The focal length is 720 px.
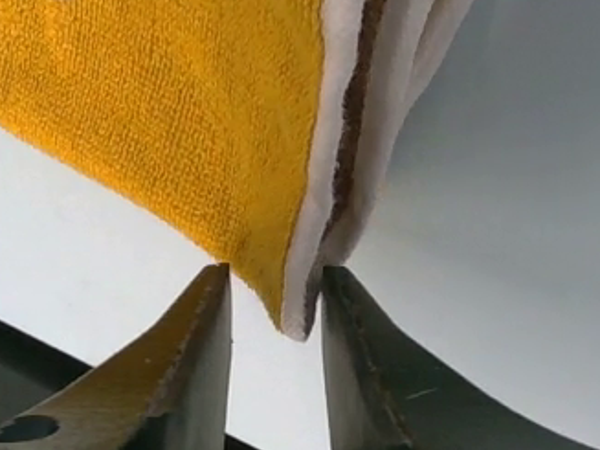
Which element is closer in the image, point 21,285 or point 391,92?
point 391,92

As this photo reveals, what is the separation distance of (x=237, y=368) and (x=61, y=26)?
0.349 ft

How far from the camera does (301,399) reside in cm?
20.7

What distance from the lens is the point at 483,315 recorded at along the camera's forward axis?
167 mm

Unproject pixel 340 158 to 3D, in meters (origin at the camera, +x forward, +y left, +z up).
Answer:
(0.143, -0.008, 0.014)

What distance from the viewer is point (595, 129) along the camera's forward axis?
0.461 feet

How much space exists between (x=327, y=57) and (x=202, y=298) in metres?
0.050

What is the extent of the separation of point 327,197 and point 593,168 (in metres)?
0.052

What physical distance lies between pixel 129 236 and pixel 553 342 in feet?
0.410

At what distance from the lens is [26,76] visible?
0.623ft

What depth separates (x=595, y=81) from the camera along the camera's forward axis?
138mm

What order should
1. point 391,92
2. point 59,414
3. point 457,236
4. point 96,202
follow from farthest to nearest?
point 96,202, point 457,236, point 391,92, point 59,414

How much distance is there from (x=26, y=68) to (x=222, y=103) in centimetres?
6.5

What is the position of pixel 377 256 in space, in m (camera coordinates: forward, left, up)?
(0.176, -0.018, -0.006)

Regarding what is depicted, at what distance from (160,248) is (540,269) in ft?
0.359

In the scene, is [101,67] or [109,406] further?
[101,67]

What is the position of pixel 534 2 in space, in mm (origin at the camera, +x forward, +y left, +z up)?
(138, -44, 42)

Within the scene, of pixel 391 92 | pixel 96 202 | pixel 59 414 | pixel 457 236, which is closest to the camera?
pixel 59 414

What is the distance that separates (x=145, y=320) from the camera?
228 millimetres

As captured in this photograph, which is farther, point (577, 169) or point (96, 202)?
point (96, 202)

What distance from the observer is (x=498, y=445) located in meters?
0.069

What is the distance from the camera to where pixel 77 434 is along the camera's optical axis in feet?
0.233

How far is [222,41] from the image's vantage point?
15.2 cm
